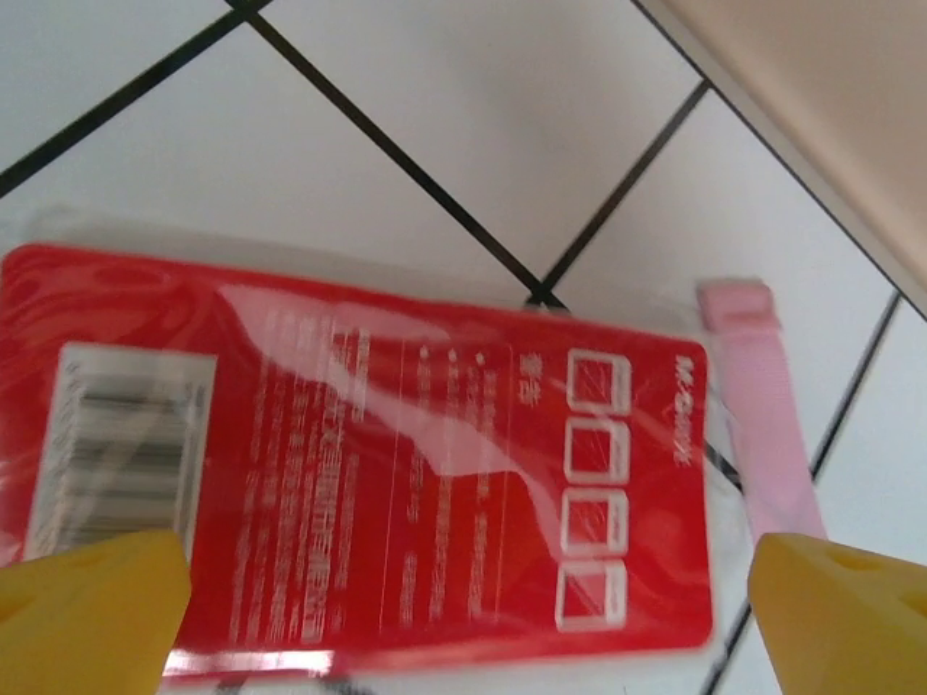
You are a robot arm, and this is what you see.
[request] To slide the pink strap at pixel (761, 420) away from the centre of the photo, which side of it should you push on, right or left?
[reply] left
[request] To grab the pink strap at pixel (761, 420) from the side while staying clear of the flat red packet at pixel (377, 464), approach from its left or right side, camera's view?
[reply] right
